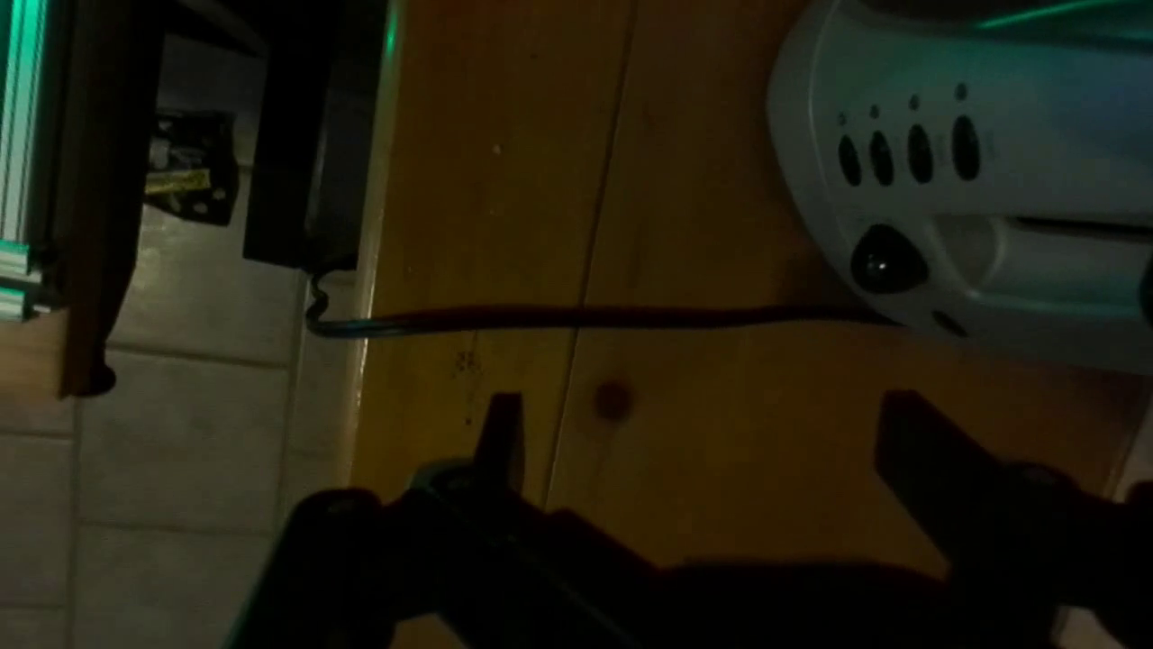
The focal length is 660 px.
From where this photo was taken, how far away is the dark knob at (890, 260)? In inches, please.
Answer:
8.5 in
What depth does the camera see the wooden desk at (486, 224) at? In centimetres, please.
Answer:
25.0 cm
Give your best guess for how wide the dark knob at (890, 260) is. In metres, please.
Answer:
0.023 m
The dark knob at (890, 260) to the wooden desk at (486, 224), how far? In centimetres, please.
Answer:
14.2 cm
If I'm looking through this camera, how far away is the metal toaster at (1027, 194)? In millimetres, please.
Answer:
164 mm
